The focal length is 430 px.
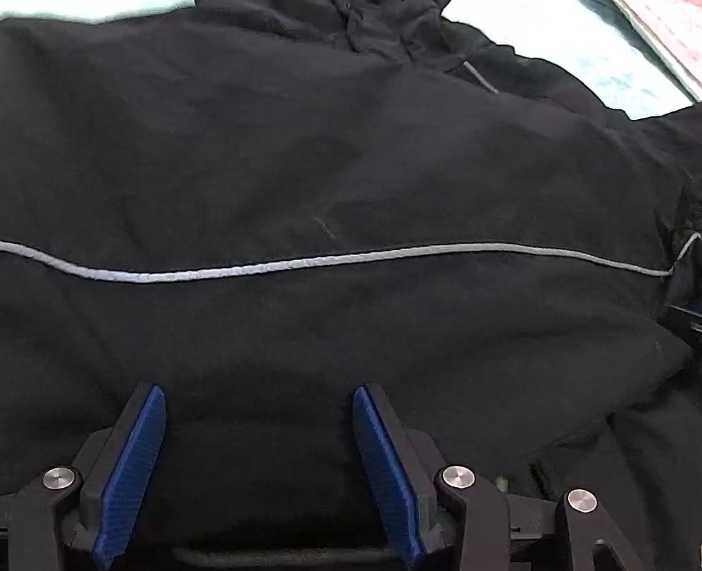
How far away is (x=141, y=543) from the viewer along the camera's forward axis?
0.276ft

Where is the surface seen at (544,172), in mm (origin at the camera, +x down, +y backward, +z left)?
(-50, -181, -91)

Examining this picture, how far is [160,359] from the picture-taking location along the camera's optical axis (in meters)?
0.11

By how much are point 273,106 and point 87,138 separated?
7.0 cm

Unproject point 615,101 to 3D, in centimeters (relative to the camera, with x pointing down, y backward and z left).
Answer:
(-19.1, -38.0, -30.1)

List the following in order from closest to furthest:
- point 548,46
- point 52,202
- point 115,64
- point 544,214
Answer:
point 52,202, point 115,64, point 544,214, point 548,46

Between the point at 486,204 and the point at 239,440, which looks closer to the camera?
the point at 239,440

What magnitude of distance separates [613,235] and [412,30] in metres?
0.19

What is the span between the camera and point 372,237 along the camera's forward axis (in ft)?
0.46

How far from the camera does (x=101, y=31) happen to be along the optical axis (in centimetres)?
14.2

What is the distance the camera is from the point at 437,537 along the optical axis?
0.07 metres

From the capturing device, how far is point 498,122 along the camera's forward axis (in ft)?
0.60

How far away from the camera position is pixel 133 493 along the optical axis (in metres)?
0.07

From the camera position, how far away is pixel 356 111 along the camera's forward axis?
0.539ft

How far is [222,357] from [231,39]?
14.0cm

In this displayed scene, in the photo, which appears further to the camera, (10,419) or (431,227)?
(431,227)

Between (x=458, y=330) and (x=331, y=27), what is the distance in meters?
0.20

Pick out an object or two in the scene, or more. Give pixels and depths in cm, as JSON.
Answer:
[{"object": "black hooded jacket", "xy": [271, 165], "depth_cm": 14.2}]
